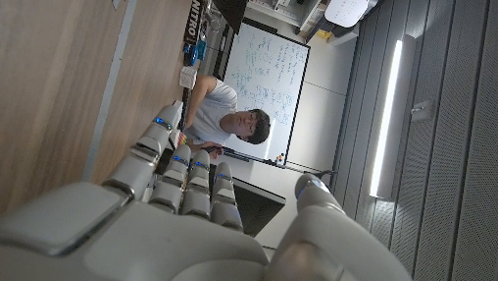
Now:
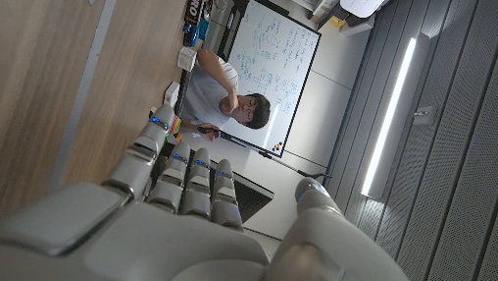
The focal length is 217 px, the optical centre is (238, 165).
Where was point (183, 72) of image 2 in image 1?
[185, 90]
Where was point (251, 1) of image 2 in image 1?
[241, 24]
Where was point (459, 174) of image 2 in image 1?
[466, 163]
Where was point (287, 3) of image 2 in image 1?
[275, 22]
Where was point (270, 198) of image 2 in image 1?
[281, 204]
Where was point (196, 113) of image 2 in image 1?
[198, 133]
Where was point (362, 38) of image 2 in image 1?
[349, 47]
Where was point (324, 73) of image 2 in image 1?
[318, 83]
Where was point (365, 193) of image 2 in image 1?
[373, 194]
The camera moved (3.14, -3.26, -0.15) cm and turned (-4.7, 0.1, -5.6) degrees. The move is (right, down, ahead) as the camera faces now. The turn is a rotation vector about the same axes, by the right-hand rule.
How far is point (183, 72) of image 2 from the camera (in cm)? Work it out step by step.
Match in image 1: (185, 90)
Lens distortion: small, but non-square pixels can throw off triangulation
Depth ≈ 94.1 cm
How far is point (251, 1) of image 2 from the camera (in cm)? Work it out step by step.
Match in image 1: (241, 24)
Lens distortion: small, but non-square pixels can throw off triangulation
Depth ≈ 199.2 cm
